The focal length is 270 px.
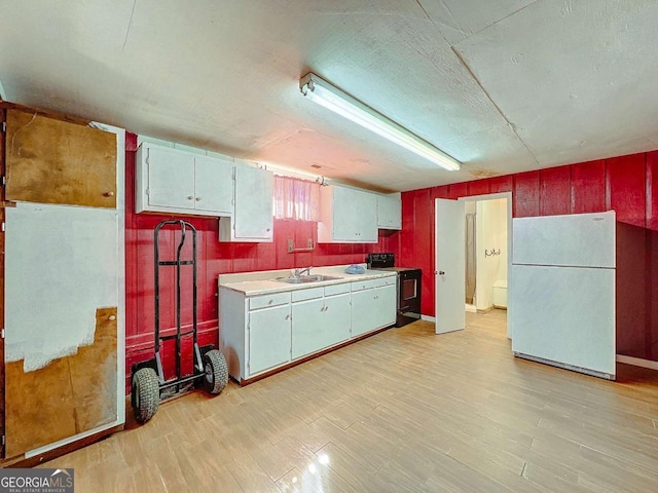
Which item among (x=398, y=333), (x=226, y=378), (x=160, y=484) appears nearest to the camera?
(x=160, y=484)

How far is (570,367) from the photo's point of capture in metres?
3.11

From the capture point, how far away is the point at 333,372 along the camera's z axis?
304cm

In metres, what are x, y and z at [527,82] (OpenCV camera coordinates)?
(1.29, -1.07, 1.76)

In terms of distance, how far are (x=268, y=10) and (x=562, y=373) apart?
4.25 m

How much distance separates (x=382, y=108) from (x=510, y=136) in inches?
57.5

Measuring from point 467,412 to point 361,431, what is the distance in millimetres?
966

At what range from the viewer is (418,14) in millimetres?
1240

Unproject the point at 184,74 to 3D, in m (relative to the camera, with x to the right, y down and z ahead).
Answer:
(-0.90, -1.07, 1.68)

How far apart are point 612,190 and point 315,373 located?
424cm

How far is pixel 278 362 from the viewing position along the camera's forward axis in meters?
2.93

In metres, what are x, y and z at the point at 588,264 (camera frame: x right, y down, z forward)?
(2.83, 0.20, 2.96)

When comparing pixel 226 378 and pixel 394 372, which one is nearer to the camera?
pixel 226 378

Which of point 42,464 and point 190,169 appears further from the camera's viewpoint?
point 190,169

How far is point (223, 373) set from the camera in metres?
2.57

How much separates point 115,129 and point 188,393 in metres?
2.39

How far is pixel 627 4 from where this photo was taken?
1182 mm

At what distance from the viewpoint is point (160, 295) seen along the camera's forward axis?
109 inches

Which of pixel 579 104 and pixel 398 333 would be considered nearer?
pixel 579 104

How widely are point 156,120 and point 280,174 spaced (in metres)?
1.65

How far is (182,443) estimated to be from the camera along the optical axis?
1.95 m

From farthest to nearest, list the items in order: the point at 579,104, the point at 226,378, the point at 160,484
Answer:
the point at 226,378, the point at 579,104, the point at 160,484

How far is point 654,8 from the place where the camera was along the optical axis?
3.93 ft
